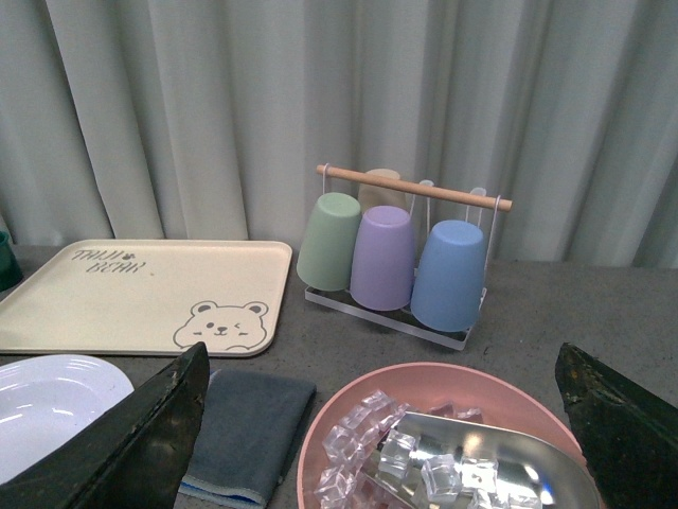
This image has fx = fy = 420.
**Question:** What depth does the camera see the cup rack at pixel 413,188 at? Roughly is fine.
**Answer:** 52cm

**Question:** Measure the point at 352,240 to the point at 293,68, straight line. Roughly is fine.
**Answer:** 25cm

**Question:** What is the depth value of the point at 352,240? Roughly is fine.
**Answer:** 50cm

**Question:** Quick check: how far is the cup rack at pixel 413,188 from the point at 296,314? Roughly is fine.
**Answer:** 23cm

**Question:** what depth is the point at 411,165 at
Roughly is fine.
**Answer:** 64cm

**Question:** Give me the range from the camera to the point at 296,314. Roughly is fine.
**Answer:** 58cm

